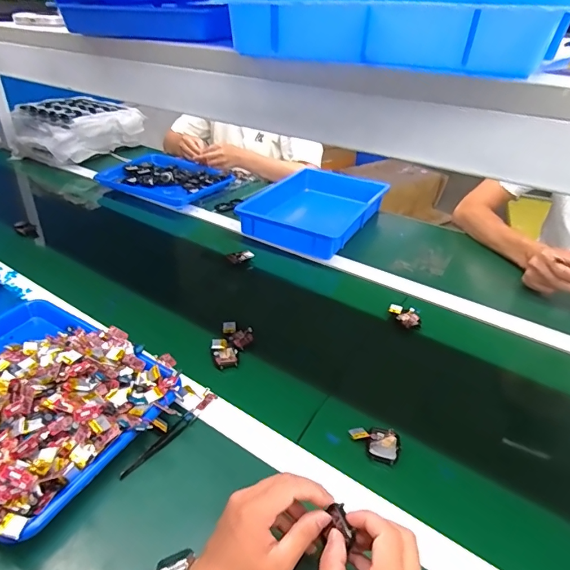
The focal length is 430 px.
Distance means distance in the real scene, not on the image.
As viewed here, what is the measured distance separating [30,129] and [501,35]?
1367mm

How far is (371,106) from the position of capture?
11.31 inches

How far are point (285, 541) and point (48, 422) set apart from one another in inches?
11.20

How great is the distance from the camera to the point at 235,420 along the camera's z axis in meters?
0.54

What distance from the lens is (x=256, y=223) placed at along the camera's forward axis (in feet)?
2.98

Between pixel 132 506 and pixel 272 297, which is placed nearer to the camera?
pixel 132 506

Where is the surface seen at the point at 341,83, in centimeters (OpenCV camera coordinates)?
(3.7, -13.5, 28.9)

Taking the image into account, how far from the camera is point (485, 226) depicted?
3.111 ft

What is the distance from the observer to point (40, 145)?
1213mm

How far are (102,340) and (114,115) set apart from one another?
0.94 m

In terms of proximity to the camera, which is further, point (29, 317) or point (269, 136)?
point (269, 136)

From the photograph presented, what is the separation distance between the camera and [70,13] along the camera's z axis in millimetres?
370

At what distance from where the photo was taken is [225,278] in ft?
4.73

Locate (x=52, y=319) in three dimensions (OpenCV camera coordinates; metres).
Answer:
(-0.384, 0.057, 0.673)

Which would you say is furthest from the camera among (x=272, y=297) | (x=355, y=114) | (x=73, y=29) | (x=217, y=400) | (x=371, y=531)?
(x=272, y=297)

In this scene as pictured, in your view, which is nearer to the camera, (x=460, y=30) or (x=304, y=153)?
(x=460, y=30)

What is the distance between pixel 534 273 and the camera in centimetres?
78.4

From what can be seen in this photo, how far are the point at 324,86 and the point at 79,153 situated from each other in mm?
1120

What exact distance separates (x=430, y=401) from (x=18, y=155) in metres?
1.49

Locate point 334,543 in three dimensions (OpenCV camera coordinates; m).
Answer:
(0.039, 0.212, 0.353)

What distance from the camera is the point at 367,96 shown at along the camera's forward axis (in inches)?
11.26

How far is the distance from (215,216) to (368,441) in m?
0.65

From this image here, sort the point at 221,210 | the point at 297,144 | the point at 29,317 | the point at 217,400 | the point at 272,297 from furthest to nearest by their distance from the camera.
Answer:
the point at 272,297
the point at 297,144
the point at 221,210
the point at 29,317
the point at 217,400
